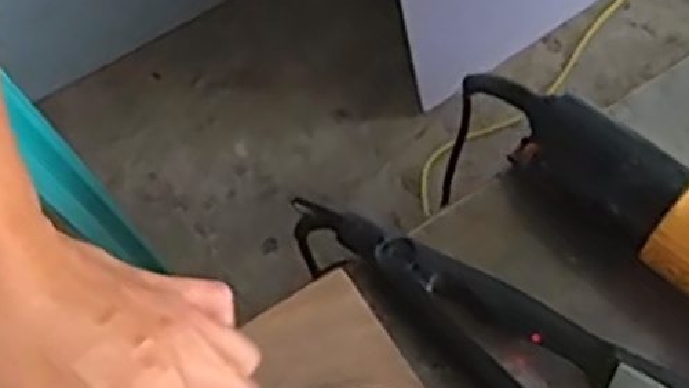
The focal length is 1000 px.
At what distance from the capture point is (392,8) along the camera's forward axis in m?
1.499

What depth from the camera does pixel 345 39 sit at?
4.920 ft

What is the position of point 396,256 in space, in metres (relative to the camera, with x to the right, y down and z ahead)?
(0.028, 0.035, 0.545)

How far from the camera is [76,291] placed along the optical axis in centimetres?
39.5

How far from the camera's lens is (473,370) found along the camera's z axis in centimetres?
51.9

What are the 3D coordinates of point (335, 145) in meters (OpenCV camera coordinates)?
(-0.013, -0.070, 1.454)

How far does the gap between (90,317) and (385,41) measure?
1.134 metres

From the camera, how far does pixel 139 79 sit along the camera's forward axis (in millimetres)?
1474

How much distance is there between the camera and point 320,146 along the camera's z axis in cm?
145.2

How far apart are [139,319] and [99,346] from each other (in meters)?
0.022

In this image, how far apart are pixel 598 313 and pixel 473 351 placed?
0.106 meters

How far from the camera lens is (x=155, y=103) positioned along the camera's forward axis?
1.459 metres

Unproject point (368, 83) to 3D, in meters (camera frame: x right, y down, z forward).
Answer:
(0.035, -0.162, 1.474)

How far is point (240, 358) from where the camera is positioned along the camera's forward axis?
0.442 metres

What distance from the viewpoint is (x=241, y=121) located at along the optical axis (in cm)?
146.3

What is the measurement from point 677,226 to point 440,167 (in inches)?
36.76

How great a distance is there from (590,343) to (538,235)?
0.318ft

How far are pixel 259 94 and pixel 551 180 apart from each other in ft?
3.131
